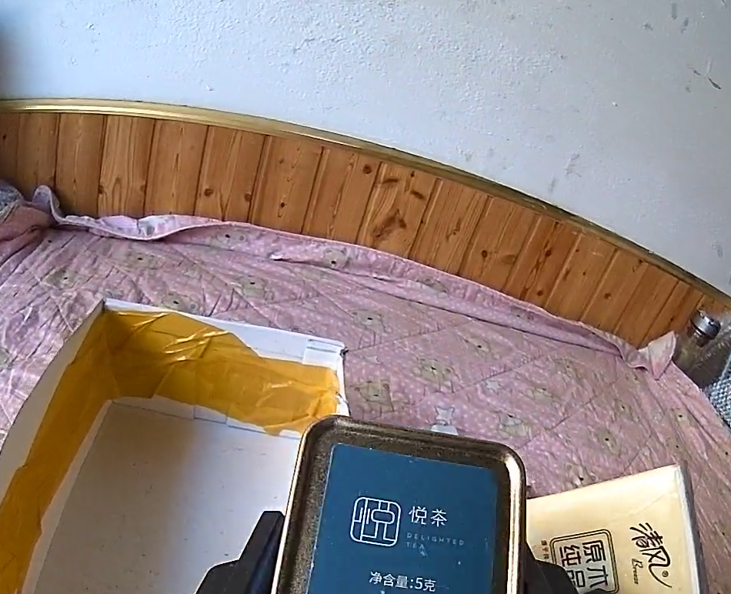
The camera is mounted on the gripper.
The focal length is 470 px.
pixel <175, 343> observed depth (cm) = 39.4
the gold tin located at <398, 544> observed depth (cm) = 7.8
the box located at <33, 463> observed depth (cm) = 25.8
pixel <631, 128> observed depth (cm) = 70.3
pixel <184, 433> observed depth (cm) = 41.6
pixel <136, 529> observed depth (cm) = 31.1
